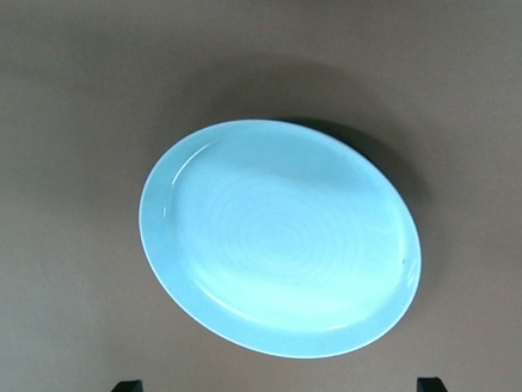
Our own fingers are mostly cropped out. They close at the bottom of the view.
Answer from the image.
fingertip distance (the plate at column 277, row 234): 15.4 centimeters.
